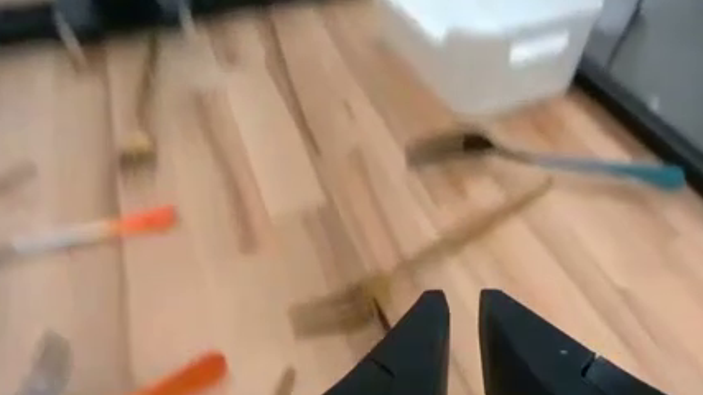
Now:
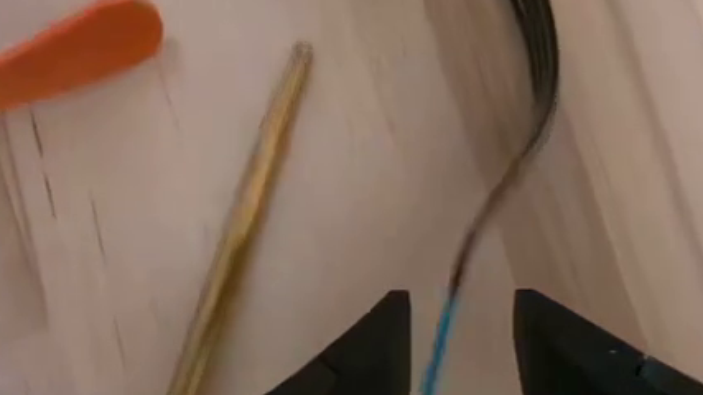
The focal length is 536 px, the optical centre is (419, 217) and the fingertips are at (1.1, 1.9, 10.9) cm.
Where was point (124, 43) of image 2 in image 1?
[208, 371]
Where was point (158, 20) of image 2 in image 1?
[224, 360]
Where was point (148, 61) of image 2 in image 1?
[219, 380]
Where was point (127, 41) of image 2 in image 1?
[210, 370]
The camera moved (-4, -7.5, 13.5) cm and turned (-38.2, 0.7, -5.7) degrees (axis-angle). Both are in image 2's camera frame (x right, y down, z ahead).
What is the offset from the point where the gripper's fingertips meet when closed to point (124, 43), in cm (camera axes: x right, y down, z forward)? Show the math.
Same point in image 1: (208, 371)
Lens distortion: small
Without the rotation = (208, 371) rotated by (38.2, -0.7, 5.7) degrees = (193, -26)
Parallax in x = 193 − 124 = 69 px
Pixels from centre = 193 − 419 = -226 px
Depth = (focal length × move right − pixels from centre × move ahead) / parallax = (536 × (-4) − (-226) × 13.5) / 69 = (-2144 − (-3051)) / 69 = 907 / 69 = 13.1 cm
Right of the camera = (x − centre x) × depth / focal length = (124 − 419) × 13.1 / 536 = -7.2 cm
Down from the camera = (y − centre y) × depth / focal length = (43 − 217) × 13.1 / 536 = -4.3 cm
From the fingertips = (right, down, depth) − fingertips = (-7.2, -4.3, 13.1) − (1.1, 1.9, 10.9) = (-8.3, -6.2, 2.2) cm
Would the fingertips close on that exact spot? no
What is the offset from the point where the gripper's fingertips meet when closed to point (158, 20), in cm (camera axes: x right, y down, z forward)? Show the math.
Same point in image 1: (224, 360)
Lens distortion: too large to triangulate
Depth ≈ 12.5 cm
Right of the camera = (x − centre x) × depth / focal length = (158 − 419) × 12.5 / 536 = -6.1 cm
Down from the camera = (y − centre y) × depth / focal length = (20 − 217) × 12.5 / 536 = -4.6 cm
From the fingertips = (right, down, depth) − fingertips = (-6.1, -4.6, 12.5) − (1.1, 1.9, 10.9) = (-7.2, -6.5, 1.6) cm
Would the fingertips close on that exact spot? no
